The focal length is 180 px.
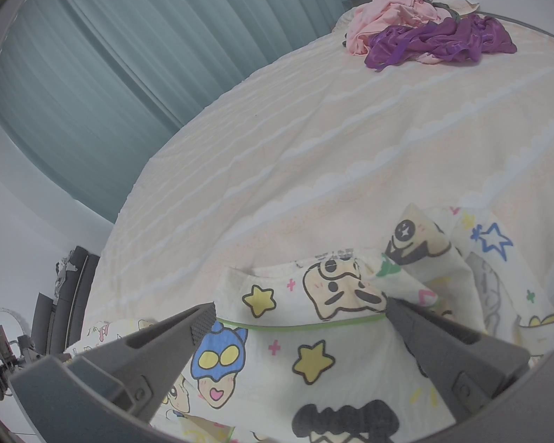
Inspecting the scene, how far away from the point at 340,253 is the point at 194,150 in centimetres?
49.0

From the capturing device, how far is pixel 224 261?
0.166 metres

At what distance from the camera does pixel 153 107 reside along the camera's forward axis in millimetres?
1113

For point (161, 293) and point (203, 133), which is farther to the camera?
point (203, 133)

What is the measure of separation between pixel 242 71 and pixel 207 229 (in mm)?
1383

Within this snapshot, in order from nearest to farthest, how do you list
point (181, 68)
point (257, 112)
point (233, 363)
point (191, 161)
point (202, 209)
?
1. point (233, 363)
2. point (202, 209)
3. point (257, 112)
4. point (191, 161)
5. point (181, 68)

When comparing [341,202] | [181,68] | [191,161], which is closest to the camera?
[341,202]

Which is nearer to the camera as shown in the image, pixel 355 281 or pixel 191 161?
pixel 355 281

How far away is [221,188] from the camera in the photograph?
25.2cm

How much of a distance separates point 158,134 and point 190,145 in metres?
1.132

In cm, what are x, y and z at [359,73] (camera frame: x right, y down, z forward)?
(13.7, -25.8, 23.7)

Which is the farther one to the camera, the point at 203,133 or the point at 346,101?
the point at 203,133

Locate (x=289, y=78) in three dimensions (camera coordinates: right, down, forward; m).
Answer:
(0.025, -0.391, 0.415)

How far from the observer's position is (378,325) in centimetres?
8.3

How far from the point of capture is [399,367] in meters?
0.066

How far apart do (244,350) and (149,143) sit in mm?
1787

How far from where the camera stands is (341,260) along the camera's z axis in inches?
4.44

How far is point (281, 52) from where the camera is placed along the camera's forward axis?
990mm

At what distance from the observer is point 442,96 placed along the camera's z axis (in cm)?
12.5

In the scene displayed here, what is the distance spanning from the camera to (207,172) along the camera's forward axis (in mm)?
315

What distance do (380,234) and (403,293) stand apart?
4.4 centimetres

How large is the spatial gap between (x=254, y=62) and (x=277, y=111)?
118.0 centimetres

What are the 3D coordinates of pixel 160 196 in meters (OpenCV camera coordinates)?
(-0.295, -0.059, 0.420)
